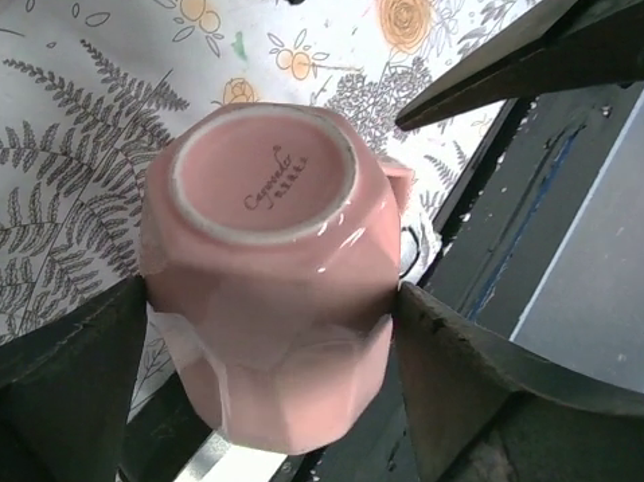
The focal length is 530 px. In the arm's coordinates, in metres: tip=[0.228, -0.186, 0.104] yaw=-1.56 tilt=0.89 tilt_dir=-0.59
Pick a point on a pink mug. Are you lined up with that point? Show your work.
Pink mug: at (269, 227)
Spot straight below the gripper: (266, 294)
Error right in the picture ≈ -0.013 m
Error up in the picture ≈ 0.023 m
Picture right, in the arm's axes = (cos(yaw), sin(yaw)) = (cos(-1.56), sin(-1.56)) = (0.011, -1.000)
Picture up, in the arm's axes = (-sin(yaw), cos(yaw)) = (1.000, 0.011)
Move = error right × picture right + error up × picture up = -0.013 × (0.011, -1.000) + 0.023 × (1.000, 0.011) = (0.023, 0.013) m
Target = tip + move = (0.228, -0.186) + (0.023, 0.013) = (0.251, -0.173) m
Distance to move = √(0.023² + 0.013²) = 0.026 m
Lined up (within 0.02 m)? 0.026 ≥ 0.02, so no
